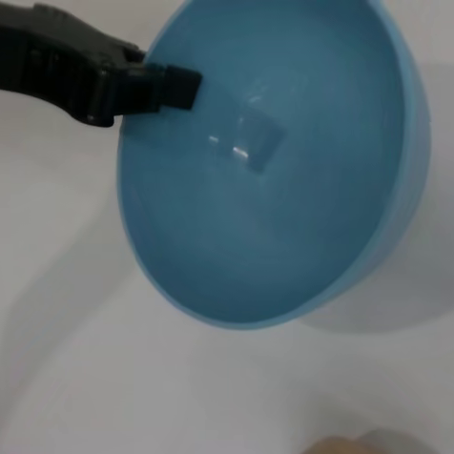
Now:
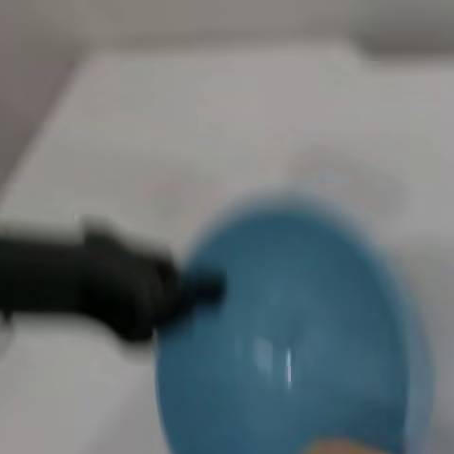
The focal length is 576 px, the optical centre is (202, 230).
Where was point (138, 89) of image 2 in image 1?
out of view
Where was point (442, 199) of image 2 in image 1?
[443, 44]
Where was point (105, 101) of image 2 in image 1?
out of view
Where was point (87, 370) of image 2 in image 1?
[37, 216]
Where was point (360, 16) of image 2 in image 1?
out of view
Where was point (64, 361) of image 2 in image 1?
[13, 207]
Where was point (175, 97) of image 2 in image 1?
out of view
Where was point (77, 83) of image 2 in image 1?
out of view
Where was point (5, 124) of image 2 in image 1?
out of view
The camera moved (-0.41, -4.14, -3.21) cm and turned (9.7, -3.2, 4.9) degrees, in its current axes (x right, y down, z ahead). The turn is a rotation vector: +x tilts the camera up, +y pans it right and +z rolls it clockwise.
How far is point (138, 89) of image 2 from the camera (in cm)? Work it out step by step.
Same point in image 1: out of view, so can't triangulate
Depth ~ 65.6 cm
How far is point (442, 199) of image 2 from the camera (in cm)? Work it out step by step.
Same point in image 1: (443, 44)
Lens distortion: small
Without the rotation = (443, 44) rotated by (-9.7, 3.2, -4.9) degrees = (458, 123)
Disparity in y = 123 - 199 = -76 px
Pixels from centre = 123 - 230 = -107 px
Depth = (focal length * move down - pixels from centre * move ahead) / disparity = (576 * (-4.14) - (-107) * (-3.21)) / (-76) = (-2384.64 - 343.47) / (-76) = -2728.11 / (-76) = 35.9 cm
